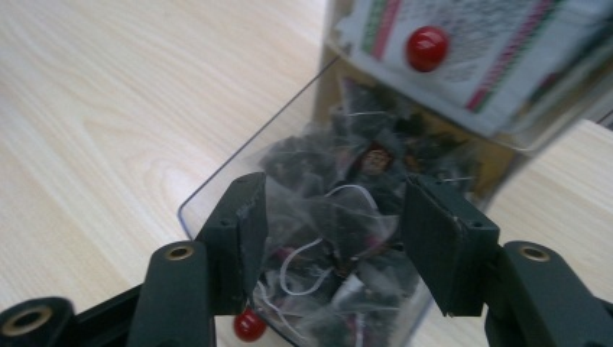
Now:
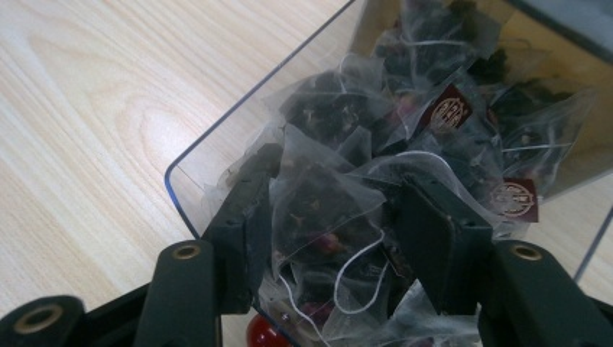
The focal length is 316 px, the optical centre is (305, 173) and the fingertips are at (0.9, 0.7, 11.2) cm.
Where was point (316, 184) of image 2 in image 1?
[281, 215]
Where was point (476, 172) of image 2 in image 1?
[397, 201]
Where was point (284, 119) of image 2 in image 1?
[261, 170]
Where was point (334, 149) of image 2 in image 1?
[296, 191]
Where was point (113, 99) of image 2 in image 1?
[142, 162]
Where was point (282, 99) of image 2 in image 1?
[259, 156]
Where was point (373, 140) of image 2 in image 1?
[324, 183]
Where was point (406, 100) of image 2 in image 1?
[345, 153]
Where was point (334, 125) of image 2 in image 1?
[296, 173]
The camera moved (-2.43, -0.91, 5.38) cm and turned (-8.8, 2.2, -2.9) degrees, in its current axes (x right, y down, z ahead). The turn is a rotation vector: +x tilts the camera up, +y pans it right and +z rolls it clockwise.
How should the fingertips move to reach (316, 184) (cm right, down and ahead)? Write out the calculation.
In image 1: (281, 215)
Lens distortion: small
With the camera's turn undone = (281, 215) rotated by (8.8, -2.2, 2.9) degrees = (268, 165)
Shift in x = 268 - 316 = -48 px
Pixels from centre = 268 - 305 = -37 px
Depth = (focal length * move right - pixels from centre * move ahead) / shift = (316 * (-2.43) - (-37) * 5.38) / (-48) = (-767.88 - (-199.06)) / (-48) = -568.82 / (-48) = 11.9 cm
Right of the camera = (x - centre x) * depth / focal length = (316 - 305) * 11.9 / 316 = 0.4 cm
Down from the camera = (y - centre y) * depth / focal length = (184 - 173) * 11.9 / 316 = 0.4 cm
Offset = (right, down, depth) - fingertips = (0.4, 0.4, 11.9) - (0.9, 0.7, 11.2) = (-0.5, -0.3, 0.7) cm
Would the fingertips close on that exact spot? maybe
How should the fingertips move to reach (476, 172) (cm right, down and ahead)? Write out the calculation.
In image 1: (397, 201)
Lens distortion: small
With the camera's turn undone = (397, 201) rotated by (8.8, -2.2, 2.9) degrees = (383, 157)
Shift in x = 383 - 476 = -93 px
Pixels from centre = 383 - 305 = 78 px
Depth = (focal length * move right - pixels from centre * move ahead) / shift = (316 * (-2.43) - 78 * 5.38) / (-93) = (-767.88 - 419.64) / (-93) = -1187.52 / (-93) = 12.8 cm
Right of the camera = (x - centre x) * depth / focal length = (476 - 305) * 12.8 / 316 = 6.9 cm
Down from the camera = (y - centre y) * depth / focal length = (172 - 173) * 12.8 / 316 = 0.0 cm
Offset = (right, down, depth) - fingertips = (6.9, 0.0, 12.8) - (0.9, 0.7, 11.2) = (6.0, -0.7, 1.6) cm
Would the fingertips close on that exact spot? no
